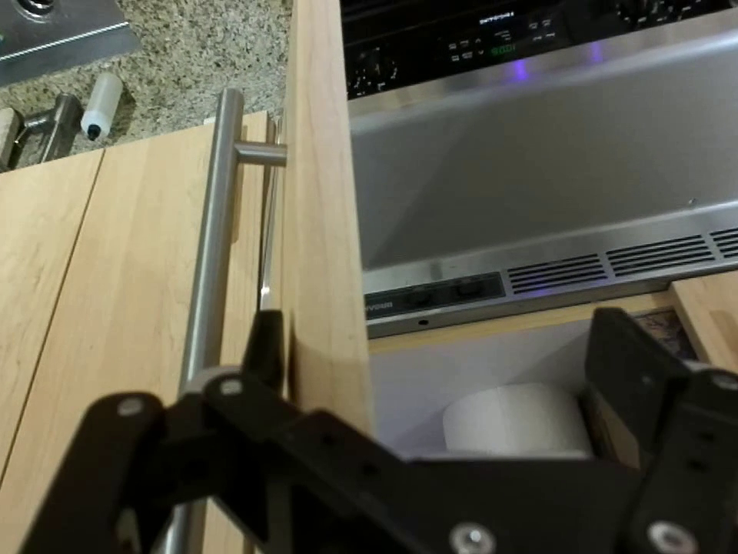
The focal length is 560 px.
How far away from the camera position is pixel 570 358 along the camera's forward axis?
1.891 feet

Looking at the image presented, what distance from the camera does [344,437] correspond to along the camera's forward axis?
92mm

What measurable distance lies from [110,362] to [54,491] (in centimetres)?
53.3

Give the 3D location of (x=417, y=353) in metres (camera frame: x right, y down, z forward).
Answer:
(0.046, 0.073, 0.543)

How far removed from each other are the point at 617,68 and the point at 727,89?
0.306ft

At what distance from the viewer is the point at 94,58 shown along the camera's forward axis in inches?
51.26

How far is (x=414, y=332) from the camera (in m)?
0.544

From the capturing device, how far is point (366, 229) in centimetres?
54.1

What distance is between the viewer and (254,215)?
651 mm

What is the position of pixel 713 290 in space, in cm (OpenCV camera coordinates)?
(28.9, 1.1, 49.4)

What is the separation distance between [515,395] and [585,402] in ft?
0.284

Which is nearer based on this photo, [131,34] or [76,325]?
[76,325]

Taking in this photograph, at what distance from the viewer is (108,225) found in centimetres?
69.1

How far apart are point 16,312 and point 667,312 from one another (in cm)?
68.2

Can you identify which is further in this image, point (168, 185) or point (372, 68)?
point (372, 68)

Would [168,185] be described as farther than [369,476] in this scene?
Yes

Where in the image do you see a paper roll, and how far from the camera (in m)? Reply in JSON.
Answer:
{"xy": [516, 418], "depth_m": 0.605}

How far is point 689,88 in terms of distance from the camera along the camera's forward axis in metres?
0.477
